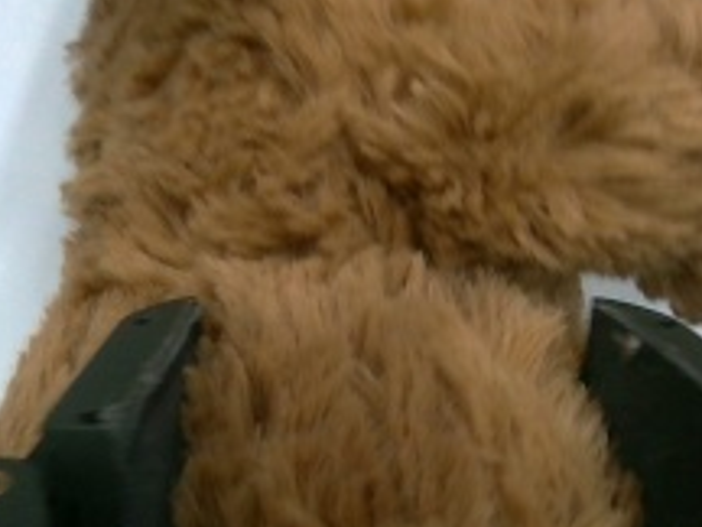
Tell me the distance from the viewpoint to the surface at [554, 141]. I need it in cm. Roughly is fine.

Roughly 10 cm

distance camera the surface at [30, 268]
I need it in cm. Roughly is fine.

Roughly 22 cm

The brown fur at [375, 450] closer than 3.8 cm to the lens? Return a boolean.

False

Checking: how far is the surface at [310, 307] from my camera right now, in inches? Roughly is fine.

Roughly 4 in

